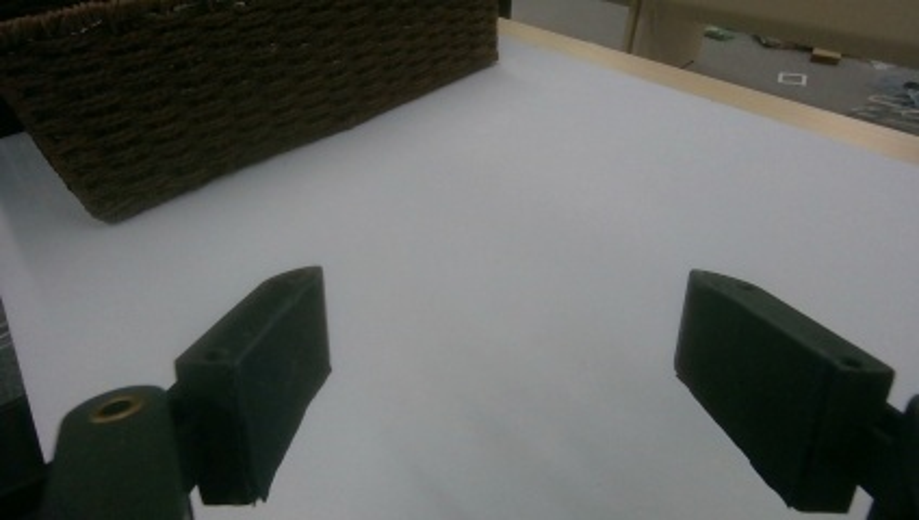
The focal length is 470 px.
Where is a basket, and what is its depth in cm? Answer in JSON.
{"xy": [250, 87], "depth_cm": 32.8}
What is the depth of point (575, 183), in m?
0.32
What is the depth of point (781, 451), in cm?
7.5
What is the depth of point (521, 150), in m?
0.36
